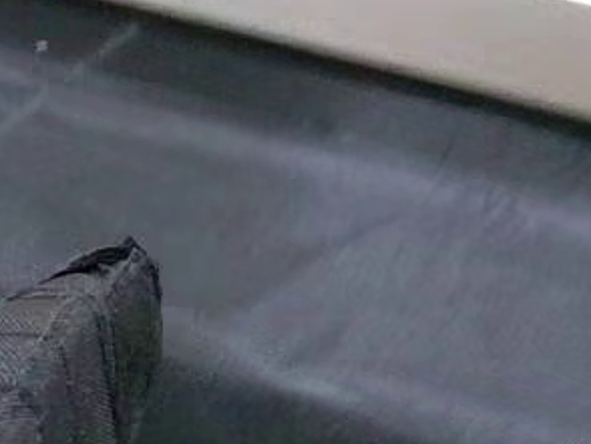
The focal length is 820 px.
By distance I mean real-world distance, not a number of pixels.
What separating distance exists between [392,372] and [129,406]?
9.3 centimetres

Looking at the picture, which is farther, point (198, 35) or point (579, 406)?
point (198, 35)

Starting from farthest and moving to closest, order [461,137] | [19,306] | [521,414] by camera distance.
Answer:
[461,137] → [521,414] → [19,306]

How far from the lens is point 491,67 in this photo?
0.231 meters

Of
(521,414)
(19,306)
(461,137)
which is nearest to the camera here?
(19,306)

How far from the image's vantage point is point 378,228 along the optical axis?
0.688 feet

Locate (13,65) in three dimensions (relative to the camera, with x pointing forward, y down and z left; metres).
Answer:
(0.264, -0.051, 0.091)

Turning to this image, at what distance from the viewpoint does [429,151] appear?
23.1 centimetres

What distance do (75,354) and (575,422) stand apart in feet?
0.399

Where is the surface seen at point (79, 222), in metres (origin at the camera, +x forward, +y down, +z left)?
(0.214, 0.000, 0.056)

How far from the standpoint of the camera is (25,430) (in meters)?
0.069

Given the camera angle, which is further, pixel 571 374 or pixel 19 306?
pixel 571 374

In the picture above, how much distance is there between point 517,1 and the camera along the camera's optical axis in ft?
0.712

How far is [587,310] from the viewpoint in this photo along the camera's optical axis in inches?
7.46

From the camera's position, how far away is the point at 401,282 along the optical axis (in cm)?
19.7

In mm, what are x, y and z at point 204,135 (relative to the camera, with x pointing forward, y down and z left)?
(238, -25, 27)

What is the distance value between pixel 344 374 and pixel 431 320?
0.99 inches

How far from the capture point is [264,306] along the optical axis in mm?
191

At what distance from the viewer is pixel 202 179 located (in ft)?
0.735

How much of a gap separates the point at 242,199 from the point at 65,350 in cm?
14.2

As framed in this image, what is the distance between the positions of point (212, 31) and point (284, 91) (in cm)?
4.3

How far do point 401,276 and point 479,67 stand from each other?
7.4 centimetres

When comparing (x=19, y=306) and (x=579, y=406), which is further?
(x=579, y=406)
